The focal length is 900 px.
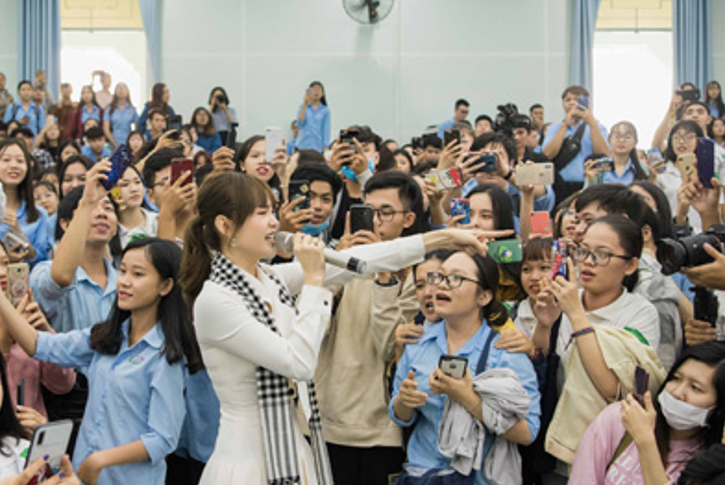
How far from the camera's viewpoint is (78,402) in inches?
120

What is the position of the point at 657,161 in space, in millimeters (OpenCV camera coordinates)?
(1731, -474, 5569)

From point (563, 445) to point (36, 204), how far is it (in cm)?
302

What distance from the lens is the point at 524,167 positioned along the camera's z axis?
13.7ft

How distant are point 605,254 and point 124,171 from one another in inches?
79.9

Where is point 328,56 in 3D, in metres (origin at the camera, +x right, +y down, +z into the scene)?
(-0.48, -2.55, 12.48)

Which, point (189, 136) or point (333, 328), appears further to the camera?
point (189, 136)

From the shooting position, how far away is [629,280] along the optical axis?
3.03m

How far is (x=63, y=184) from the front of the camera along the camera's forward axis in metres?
4.67

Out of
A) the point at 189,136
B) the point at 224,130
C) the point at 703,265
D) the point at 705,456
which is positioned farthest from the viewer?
the point at 224,130

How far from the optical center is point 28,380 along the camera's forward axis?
2871 millimetres

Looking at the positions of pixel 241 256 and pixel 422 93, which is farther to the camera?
pixel 422 93

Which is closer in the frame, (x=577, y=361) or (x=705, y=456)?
(x=705, y=456)

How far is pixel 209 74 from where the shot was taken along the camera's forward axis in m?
12.4

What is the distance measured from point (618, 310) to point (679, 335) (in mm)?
418

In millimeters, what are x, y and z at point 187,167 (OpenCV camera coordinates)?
(-665, -286, 3392)

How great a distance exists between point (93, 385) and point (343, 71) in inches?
407

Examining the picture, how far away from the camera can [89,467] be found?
236 centimetres

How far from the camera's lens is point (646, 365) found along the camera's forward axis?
2.60m

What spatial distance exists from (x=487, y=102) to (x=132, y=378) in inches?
425

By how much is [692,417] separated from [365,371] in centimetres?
101

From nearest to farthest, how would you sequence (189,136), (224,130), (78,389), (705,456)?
1. (705,456)
2. (78,389)
3. (189,136)
4. (224,130)

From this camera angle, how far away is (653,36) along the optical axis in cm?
1344
